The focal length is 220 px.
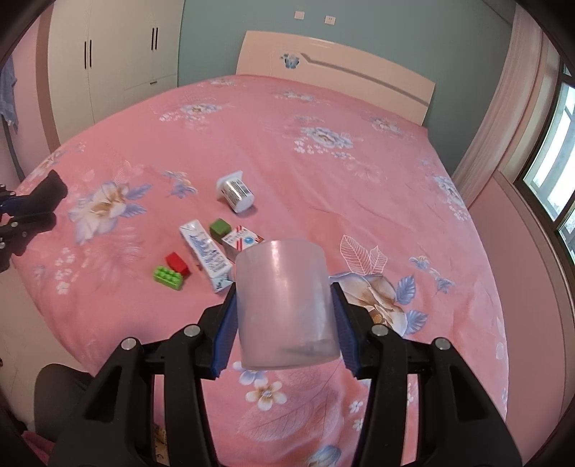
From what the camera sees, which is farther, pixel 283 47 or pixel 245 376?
pixel 283 47

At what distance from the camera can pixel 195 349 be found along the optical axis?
0.067m

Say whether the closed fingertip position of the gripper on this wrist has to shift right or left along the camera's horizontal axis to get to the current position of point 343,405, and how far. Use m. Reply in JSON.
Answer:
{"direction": "right", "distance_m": 0.080}

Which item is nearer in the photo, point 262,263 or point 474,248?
point 262,263

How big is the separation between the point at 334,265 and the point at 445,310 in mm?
275

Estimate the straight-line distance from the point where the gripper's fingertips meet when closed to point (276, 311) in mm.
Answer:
45

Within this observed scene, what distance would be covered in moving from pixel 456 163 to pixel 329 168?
6.190 feet

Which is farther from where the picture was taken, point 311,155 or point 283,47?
point 283,47

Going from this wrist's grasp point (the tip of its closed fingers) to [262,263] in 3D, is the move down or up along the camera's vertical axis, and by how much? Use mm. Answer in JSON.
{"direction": "up", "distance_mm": 24}

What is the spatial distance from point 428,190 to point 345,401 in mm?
763

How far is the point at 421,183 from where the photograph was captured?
0.717m

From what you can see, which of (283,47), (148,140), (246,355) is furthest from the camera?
(283,47)

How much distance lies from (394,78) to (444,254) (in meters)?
1.712

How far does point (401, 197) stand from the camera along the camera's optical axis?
60.8 cm

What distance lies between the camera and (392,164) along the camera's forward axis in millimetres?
766

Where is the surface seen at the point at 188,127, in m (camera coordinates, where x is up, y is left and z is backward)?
(0.403, 0.363, -0.696)

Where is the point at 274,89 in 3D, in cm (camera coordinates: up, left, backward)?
(104.4, 7.8, -132.4)

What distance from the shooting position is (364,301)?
0.348 meters

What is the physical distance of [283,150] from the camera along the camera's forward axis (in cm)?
66.1

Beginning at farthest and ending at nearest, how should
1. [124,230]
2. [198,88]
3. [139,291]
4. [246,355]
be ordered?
1. [198,88]
2. [124,230]
3. [139,291]
4. [246,355]

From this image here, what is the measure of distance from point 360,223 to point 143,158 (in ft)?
2.040

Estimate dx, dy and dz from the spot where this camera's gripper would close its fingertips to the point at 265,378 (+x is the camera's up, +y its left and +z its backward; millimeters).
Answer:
(-150, 27, -115)

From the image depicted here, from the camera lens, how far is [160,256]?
1.120 ft

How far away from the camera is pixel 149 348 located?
0.217 feet

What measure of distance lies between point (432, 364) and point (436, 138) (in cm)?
223.6

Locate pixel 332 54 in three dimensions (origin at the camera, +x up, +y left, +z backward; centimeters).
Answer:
(154.7, -40.1, -137.9)

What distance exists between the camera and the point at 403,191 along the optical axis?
63.5 centimetres
